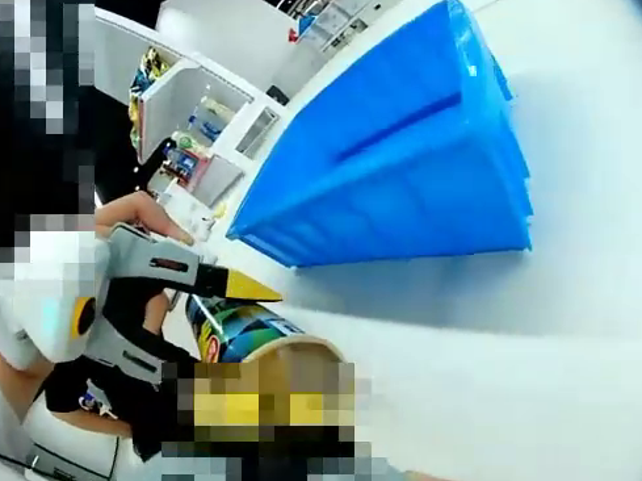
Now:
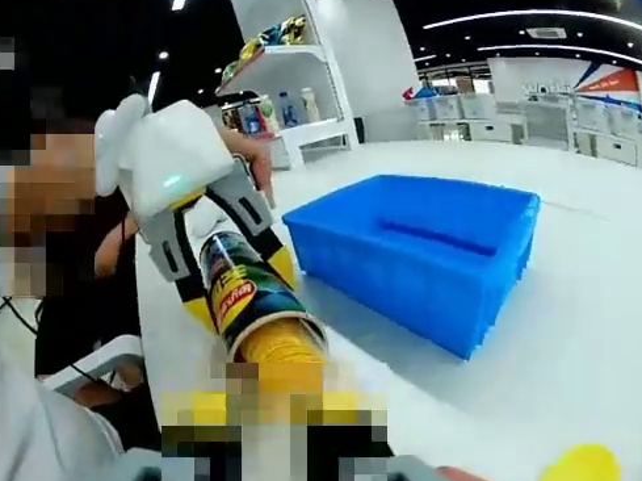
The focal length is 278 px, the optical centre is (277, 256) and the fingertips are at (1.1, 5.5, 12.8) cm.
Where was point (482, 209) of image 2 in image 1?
[414, 59]
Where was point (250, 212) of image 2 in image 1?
[169, 266]
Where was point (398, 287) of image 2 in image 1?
[392, 216]
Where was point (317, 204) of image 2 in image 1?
[252, 193]
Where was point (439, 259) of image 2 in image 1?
[412, 147]
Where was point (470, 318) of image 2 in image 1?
[496, 188]
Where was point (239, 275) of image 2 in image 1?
[206, 335]
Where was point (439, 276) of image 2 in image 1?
[423, 167]
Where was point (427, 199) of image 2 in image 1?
[357, 96]
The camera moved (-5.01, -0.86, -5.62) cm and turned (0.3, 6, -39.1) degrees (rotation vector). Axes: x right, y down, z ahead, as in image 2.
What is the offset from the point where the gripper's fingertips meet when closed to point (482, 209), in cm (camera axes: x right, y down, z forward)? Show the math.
In image 1: (414, 59)
Lens distortion: too large to triangulate
Depth ~ 22.9 cm
Right of the camera ~ 21.3 cm
Down from the camera ~ -4.9 cm
From the fingertips = (right, down, depth) - fingertips = (21.3, -4.9, 22.9) - (1.1, 5.5, 12.8) = (20.2, -10.4, 10.1) cm
Is that point where the fingertips would close? no
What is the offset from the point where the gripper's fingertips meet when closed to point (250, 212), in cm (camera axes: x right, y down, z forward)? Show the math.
In image 1: (169, 266)
Lens distortion: small
Corrected for the turn = (169, 266) rotated by (-0.3, -6, 39.1) degrees = (155, 184)
Parallax in x = 155 - 250 = -95 px
Pixels from centre = 155 - 277 = -122 px
Depth = (focal length * move right - pixels from centre * move ahead) / parallax = (278 * (-5.01) - (-122) * (-5.62)) / (-95) = (-1392.78 - 685.64) / (-95) = -2078.42 / (-95) = 21.9 cm
Right of the camera = (x - centre x) * depth / focal length = (250 - 277) * 21.9 / 278 = -2.1 cm
Down from the camera = (y - centre y) * depth / focal length = (212 - 256) * 21.9 / 278 = -3.5 cm
From the fingertips = (right, down, depth) - fingertips = (-2.1, -3.5, 21.9) - (1.1, 5.5, 12.8) = (-3.2, -9.0, 9.1) cm
Is that point where the fingertips would close? no
